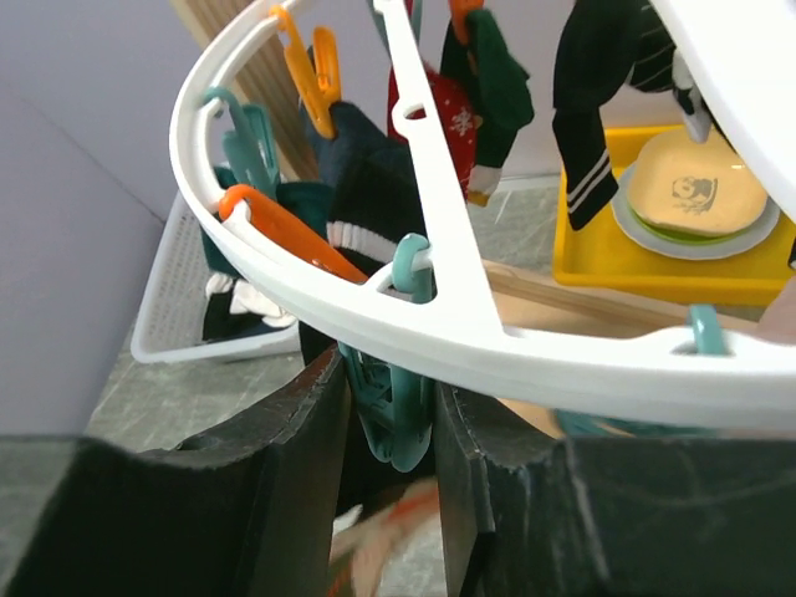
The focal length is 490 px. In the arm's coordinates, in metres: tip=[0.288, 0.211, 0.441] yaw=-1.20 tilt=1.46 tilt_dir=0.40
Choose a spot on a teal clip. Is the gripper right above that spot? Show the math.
Teal clip: at (393, 397)
Where the gripper would land: (390, 356)
Error right in the image ≈ 0.005 m
Error up in the image ≈ -0.017 m
Image right, in the arm's axes = (cos(yaw), sin(yaw)) = (cos(-1.20), sin(-1.20)) = (0.362, -0.932)
Image up, in the arm's axes = (-sin(yaw), cos(yaw)) = (0.932, 0.362)
Move = error right * image right + error up * image up = 0.005 * (0.362, -0.932) + (-0.017) * (0.932, 0.362) = (-0.014, -0.011) m
Goal = tip + move = (0.288, 0.211) + (-0.014, -0.011) = (0.274, 0.200) m
Distance to move = sqrt((-0.014)^2 + (-0.011)^2) = 0.018 m
Lined up (within 0.02 m)? 0.018 < 0.02, so yes
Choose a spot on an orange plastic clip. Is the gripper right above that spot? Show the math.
Orange plastic clip: at (271, 218)
Where the gripper would land: (390, 356)
Error right in the image ≈ -0.021 m
Error up in the image ≈ 0.028 m
Image right, in the arm's axes = (cos(yaw), sin(yaw)) = (cos(-1.20), sin(-1.20)) = (0.362, -0.932)
Image up, in the arm's axes = (-sin(yaw), cos(yaw)) = (0.932, 0.362)
Move = error right * image right + error up * image up = -0.021 * (0.362, -0.932) + 0.028 * (0.932, 0.362) = (0.018, 0.030) m
Goal = tip + move = (0.288, 0.211) + (0.018, 0.030) = (0.306, 0.241) m
Distance to move = sqrt(0.018^2 + 0.030^2) = 0.035 m
Lined up (within 0.02 m)? 0.035 >= 0.02, so no
